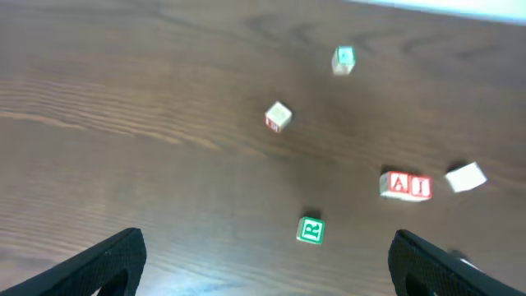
[request] For a 2.1 centimetres opening, is the green-lettered block at [311, 227] narrow enough? (Y/N)
[reply] N
[request] How far is the green-lettered block at [311, 227] from me, looking through this camera?
[reply] It's 35.4 centimetres away.
